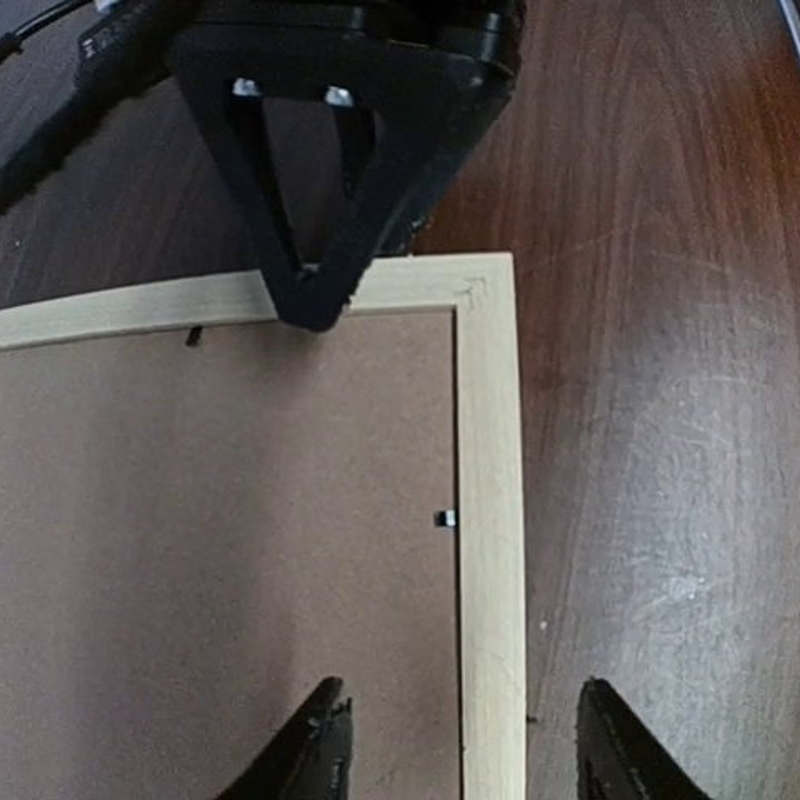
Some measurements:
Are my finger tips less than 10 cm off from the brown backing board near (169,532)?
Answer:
Nope.
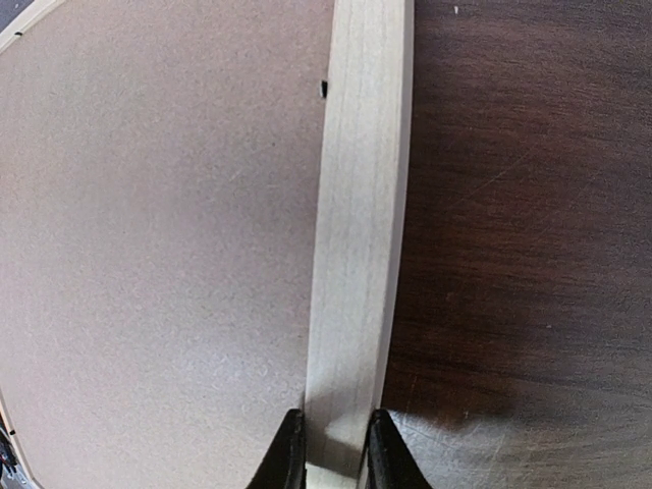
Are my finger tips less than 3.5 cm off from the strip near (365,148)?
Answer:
Nope.
